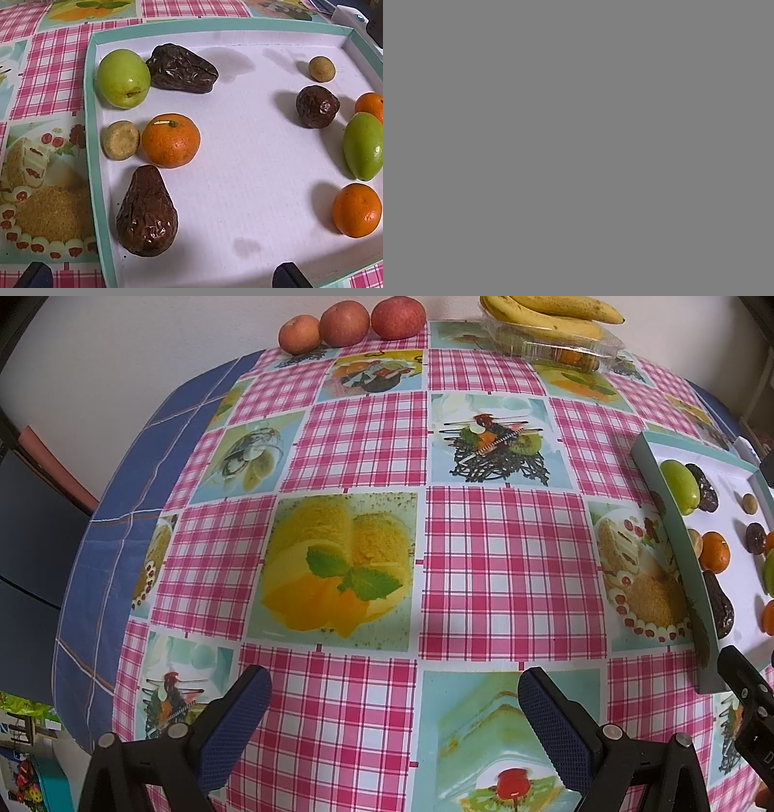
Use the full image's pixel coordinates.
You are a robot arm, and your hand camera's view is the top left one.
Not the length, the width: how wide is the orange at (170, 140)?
4 centimeters
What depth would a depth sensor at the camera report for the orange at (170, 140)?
17 centimeters
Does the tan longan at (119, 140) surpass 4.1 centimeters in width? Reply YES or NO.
NO
